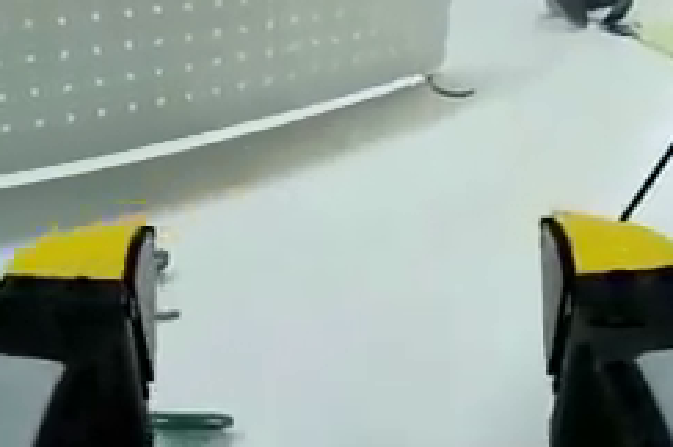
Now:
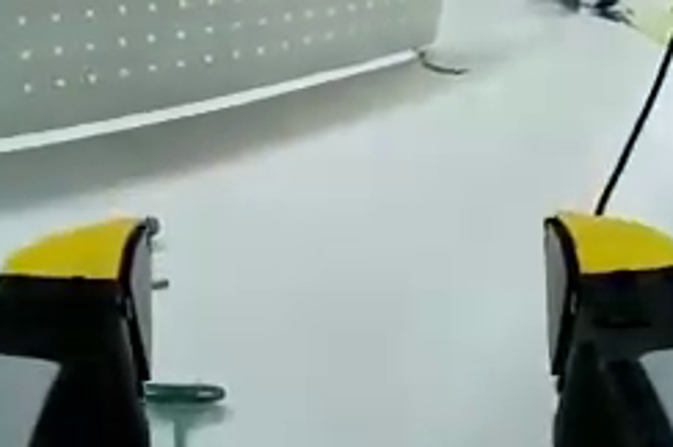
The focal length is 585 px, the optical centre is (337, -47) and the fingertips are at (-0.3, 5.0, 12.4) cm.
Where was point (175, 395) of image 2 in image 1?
[184, 423]
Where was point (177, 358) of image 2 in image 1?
[187, 385]
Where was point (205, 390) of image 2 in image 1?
[214, 418]
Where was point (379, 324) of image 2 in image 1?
[385, 349]
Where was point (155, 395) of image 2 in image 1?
[165, 422]
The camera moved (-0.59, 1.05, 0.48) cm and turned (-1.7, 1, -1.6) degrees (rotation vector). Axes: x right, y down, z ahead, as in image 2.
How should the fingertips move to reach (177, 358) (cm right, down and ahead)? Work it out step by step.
In image 1: (187, 385)
Lens distortion: too large to triangulate
Estimated depth ≈ 22.7 cm
Right of the camera ≈ -7.8 cm
Down from the camera ≈ 19.7 cm
From the fingertips = (right, down, depth) - fingertips = (-7.8, 19.7, 22.7) - (-0.3, 5.0, 12.4) = (-7.5, 14.7, 10.3) cm
If I closed now, would that point be between the fingertips? no
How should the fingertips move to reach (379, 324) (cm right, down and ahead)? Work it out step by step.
In image 1: (385, 349)
Lens distortion: too large to triangulate
Estimated depth ≈ 26.8 cm
Right of the camera ≈ 2.2 cm
Down from the camera ≈ 19.9 cm
From the fingertips = (right, down, depth) - fingertips = (2.2, 19.9, 26.8) - (-0.3, 5.0, 12.4) = (2.5, 14.9, 14.4) cm
If I closed now, would that point be between the fingertips? no
